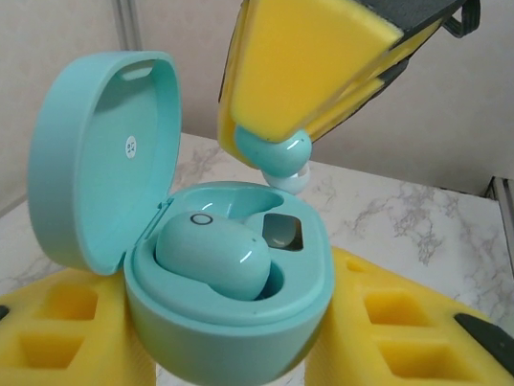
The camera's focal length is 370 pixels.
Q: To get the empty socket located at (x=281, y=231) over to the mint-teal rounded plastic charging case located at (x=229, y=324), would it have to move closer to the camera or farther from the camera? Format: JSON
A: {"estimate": "closer"}
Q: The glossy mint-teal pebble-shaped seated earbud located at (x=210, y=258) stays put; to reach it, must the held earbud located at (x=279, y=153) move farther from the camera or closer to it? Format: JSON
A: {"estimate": "closer"}
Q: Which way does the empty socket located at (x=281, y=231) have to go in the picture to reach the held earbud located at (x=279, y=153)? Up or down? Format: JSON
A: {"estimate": "up"}
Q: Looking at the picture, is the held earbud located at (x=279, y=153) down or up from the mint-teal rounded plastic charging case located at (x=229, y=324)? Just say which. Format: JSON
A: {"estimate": "up"}
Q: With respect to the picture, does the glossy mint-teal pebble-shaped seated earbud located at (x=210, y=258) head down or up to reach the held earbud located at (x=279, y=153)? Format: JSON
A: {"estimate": "up"}
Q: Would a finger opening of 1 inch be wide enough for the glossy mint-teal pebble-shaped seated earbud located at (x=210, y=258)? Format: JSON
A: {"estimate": true}
